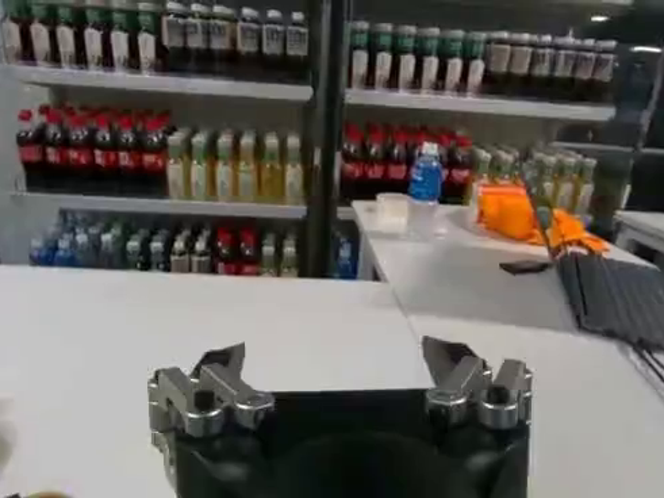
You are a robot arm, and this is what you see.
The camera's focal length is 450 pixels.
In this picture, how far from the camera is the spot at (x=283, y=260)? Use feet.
4.8
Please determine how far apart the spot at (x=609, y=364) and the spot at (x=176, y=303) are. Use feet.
1.9
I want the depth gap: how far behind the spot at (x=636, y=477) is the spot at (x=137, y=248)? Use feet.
3.5
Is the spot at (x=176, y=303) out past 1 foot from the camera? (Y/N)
Y.
